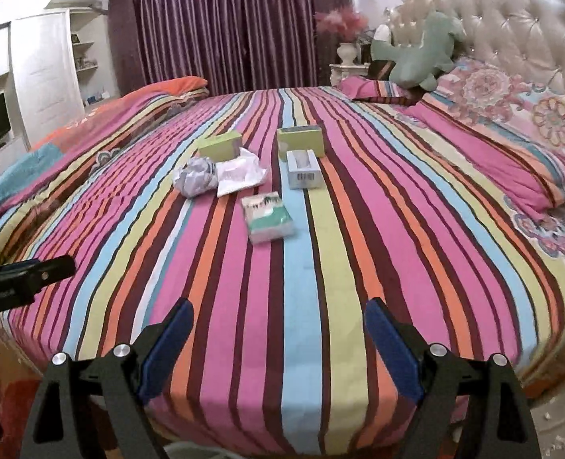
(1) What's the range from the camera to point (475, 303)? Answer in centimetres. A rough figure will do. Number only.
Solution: 18
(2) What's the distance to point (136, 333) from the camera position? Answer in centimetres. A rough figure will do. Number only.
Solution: 19
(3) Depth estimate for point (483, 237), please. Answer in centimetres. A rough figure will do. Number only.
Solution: 25
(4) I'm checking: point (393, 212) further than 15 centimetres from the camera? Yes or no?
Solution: yes
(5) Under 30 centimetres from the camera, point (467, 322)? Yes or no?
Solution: yes
